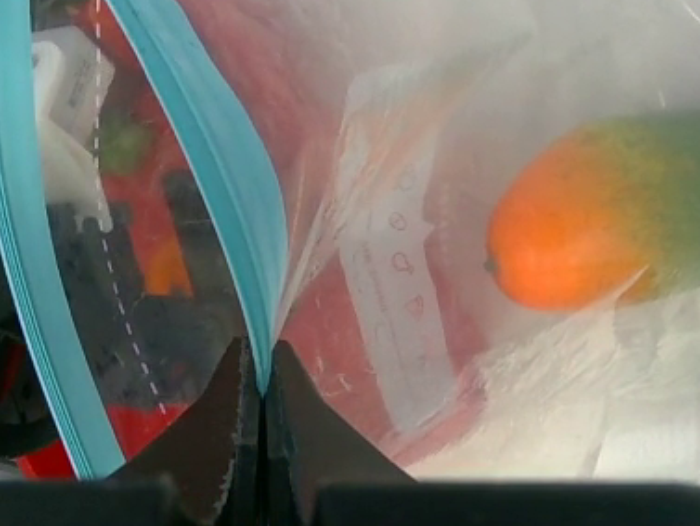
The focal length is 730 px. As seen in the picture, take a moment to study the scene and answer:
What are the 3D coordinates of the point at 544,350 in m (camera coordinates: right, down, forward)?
(0.080, 0.036, 0.311)

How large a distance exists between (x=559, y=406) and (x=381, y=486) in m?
0.303

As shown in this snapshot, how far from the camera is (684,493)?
0.037m

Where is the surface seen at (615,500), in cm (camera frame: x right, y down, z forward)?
(1.2, 1.1, 3.6)

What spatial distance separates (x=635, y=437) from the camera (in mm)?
323

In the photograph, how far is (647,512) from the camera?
3.5cm

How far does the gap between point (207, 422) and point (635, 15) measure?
10.52 inches

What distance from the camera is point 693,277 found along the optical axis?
0.873ft

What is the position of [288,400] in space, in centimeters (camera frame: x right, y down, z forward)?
(-0.9, 2.0, 10.8)

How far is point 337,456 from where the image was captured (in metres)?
0.088

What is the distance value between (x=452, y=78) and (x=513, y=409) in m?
0.145

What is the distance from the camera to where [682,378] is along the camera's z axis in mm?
310

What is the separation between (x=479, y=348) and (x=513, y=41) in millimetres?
130

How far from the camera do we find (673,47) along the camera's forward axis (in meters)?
0.292

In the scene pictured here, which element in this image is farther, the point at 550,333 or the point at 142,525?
the point at 550,333

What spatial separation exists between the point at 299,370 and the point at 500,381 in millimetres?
208

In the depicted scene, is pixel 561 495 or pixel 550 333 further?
pixel 550 333

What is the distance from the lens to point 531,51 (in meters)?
0.313

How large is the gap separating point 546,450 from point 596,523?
31.1cm

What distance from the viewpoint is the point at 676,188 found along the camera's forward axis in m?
0.252
